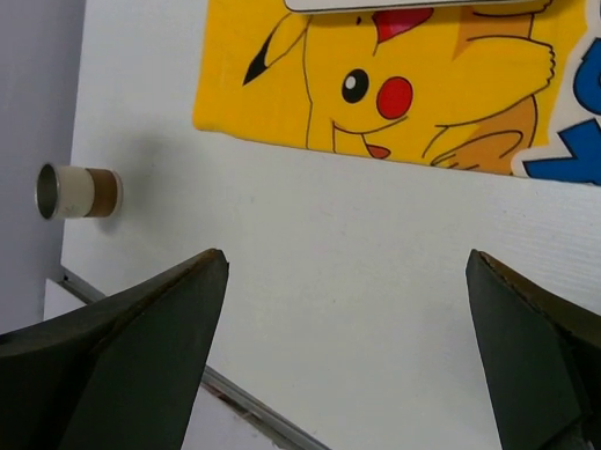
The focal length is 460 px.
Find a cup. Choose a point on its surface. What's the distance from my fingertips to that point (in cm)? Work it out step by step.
Where the fingertips would meet: at (345, 260), depth ~ 14.9 cm
Cup: at (70, 192), depth ~ 58.1 cm
Ahead = object depth - fingertip depth = 58.1 - 14.9 = 43.2 cm
Right of the fingertips ~ -37.5 cm
Down from the fingertips ~ -4.0 cm
Total distance = sqrt(ahead**2 + right**2 + down**2) = sqrt(43.2**2 + (-37.5)**2 + (-4.0)**2) = 57.3 cm
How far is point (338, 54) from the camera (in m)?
0.408
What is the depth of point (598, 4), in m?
0.286
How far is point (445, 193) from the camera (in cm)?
34.9
